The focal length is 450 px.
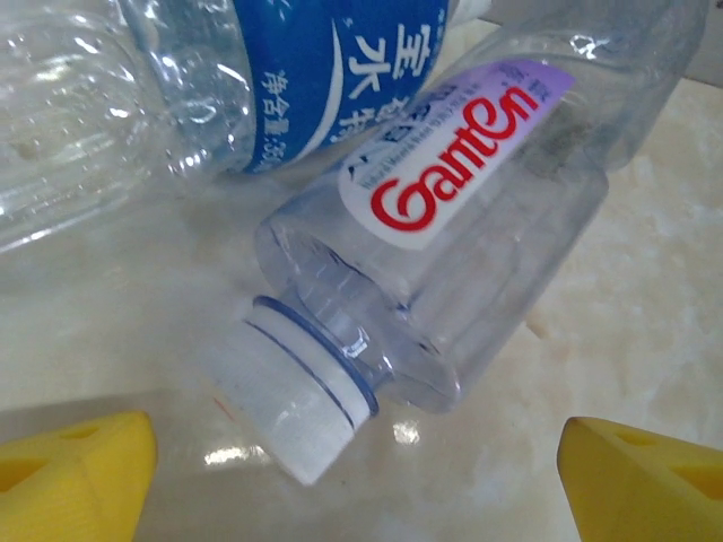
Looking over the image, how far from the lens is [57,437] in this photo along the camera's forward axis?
7.7 cm

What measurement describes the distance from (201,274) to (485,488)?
0.103 metres

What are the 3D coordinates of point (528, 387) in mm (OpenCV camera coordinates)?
(57, 37, 146)

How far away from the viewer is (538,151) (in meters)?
0.099

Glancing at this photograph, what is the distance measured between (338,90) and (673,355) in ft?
0.581

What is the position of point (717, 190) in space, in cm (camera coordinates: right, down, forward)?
(17.6, -4.1, 21.3)

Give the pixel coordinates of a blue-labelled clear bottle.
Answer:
(282, 79)

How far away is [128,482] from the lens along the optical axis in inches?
3.32

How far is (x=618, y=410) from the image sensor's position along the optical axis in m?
0.160

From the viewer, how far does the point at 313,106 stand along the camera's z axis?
80 mm

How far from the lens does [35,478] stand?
2.53 inches

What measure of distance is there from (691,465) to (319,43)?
0.091 meters

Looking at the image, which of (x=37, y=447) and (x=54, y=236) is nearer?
(x=37, y=447)

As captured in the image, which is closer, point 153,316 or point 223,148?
point 223,148

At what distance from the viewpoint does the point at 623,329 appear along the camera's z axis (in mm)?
169

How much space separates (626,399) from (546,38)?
12.8 cm

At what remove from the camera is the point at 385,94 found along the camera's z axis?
0.296ft
